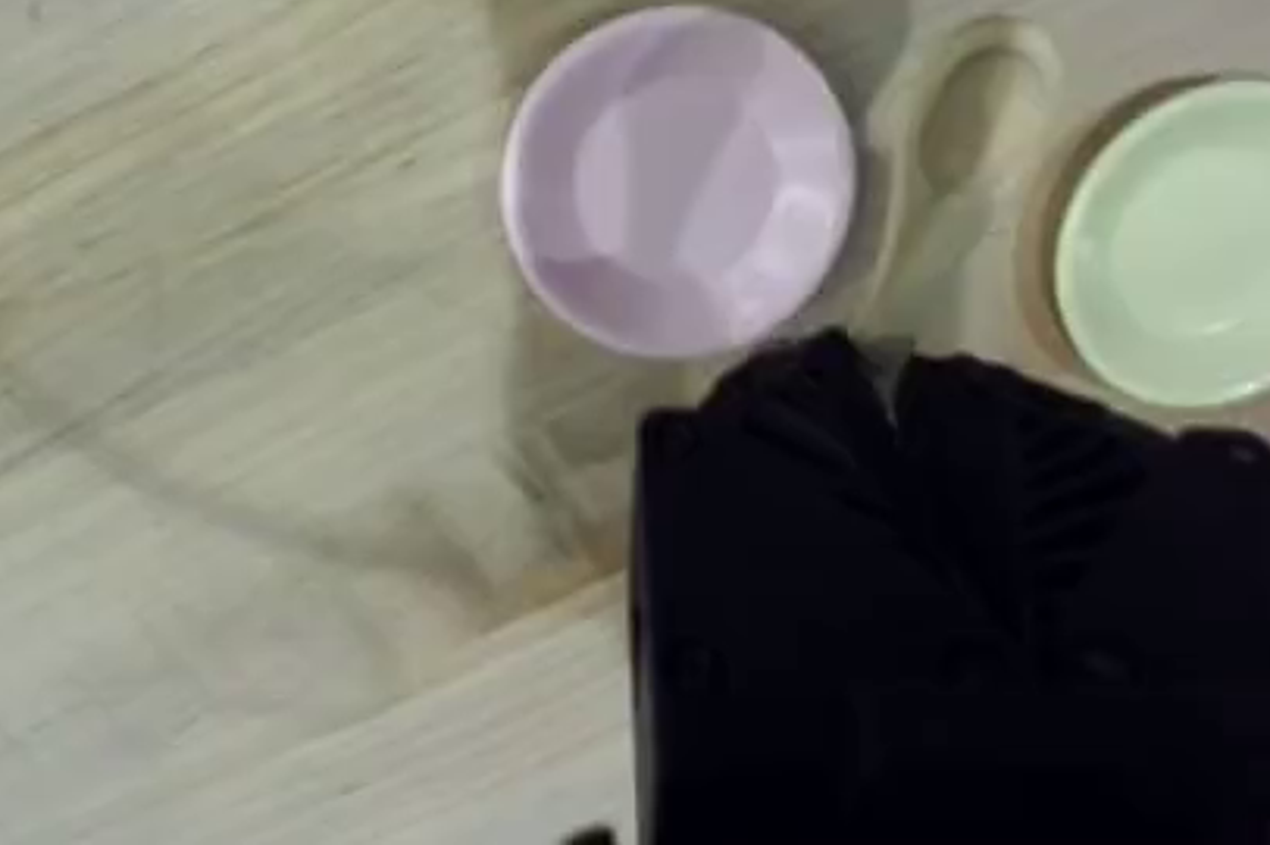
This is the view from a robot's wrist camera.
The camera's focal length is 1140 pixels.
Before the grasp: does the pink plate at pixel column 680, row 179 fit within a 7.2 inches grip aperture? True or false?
True

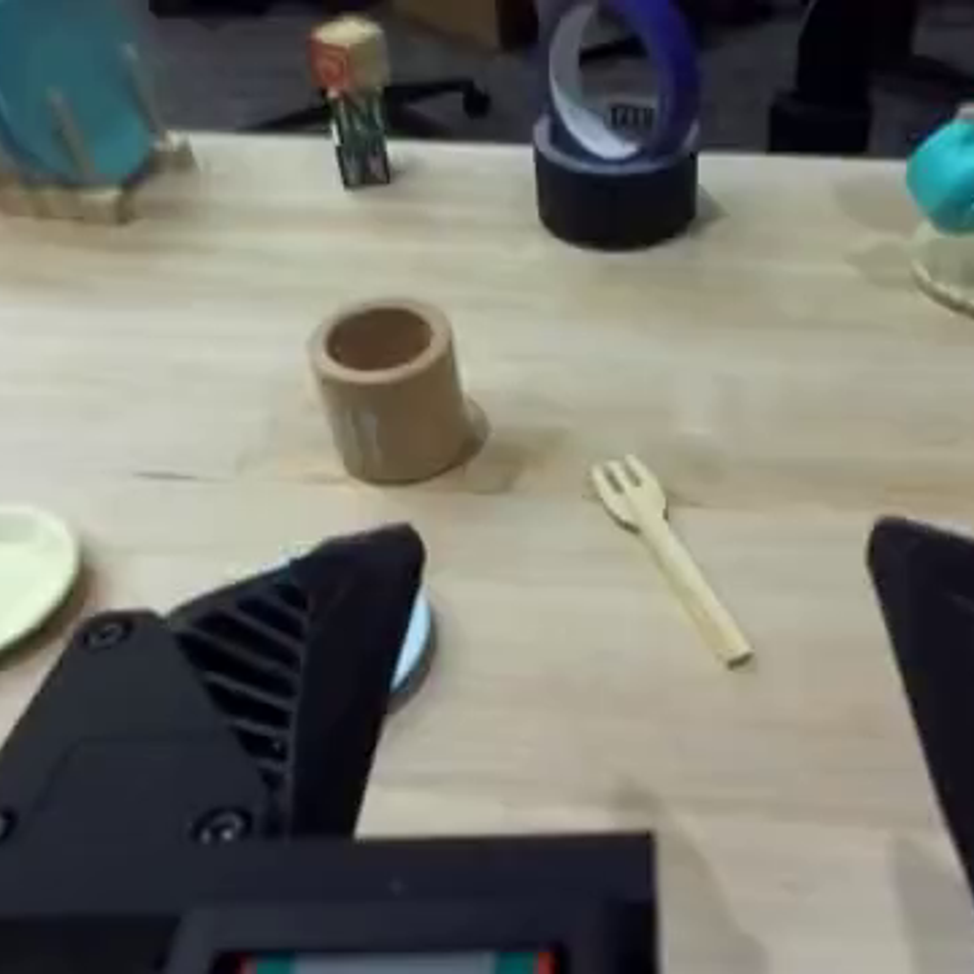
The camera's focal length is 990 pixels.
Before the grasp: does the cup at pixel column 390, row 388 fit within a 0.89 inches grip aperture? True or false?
False

